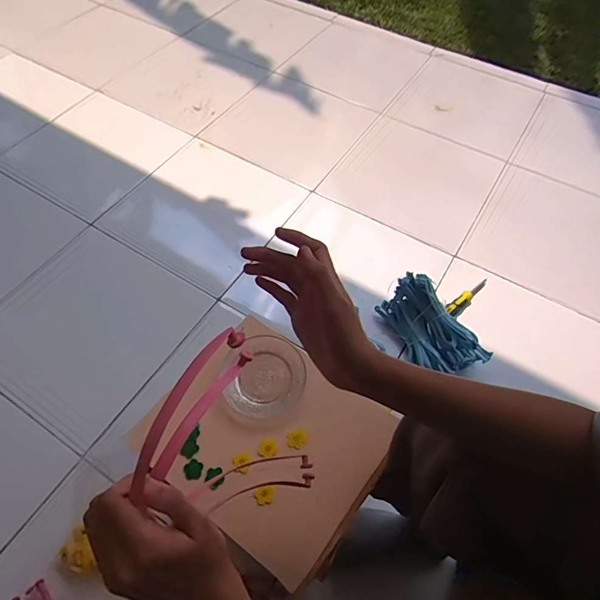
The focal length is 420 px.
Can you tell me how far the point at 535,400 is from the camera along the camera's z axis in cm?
34.1

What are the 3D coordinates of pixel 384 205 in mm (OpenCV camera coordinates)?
(264, -296, 1331)

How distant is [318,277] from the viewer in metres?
0.325

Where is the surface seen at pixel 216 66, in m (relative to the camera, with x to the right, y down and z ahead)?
(-0.258, -0.724, 1.319)

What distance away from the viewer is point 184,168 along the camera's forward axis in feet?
3.885

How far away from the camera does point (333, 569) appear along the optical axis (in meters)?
0.667

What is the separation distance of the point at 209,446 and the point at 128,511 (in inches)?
10.98

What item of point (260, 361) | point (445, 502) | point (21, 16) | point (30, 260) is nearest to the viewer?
point (445, 502)

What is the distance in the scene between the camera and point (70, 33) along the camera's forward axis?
4.809 feet

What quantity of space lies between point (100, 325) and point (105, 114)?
0.694m

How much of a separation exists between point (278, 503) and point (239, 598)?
217mm

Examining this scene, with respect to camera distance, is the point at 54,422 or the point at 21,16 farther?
the point at 21,16

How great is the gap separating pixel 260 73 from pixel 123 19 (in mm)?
577

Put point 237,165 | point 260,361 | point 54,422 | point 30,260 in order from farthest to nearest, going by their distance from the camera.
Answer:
point 237,165 → point 30,260 → point 54,422 → point 260,361

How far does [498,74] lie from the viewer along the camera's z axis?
4.152ft

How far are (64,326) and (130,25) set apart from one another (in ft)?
3.743

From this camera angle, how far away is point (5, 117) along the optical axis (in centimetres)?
138.2

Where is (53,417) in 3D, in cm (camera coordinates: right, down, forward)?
(-46.2, 22.1, 79.8)

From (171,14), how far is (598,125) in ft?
4.702

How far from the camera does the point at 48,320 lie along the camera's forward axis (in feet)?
2.773

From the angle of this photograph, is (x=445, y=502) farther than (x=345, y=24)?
No

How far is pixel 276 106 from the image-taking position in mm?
1285

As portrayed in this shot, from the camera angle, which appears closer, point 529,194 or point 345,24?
point 529,194
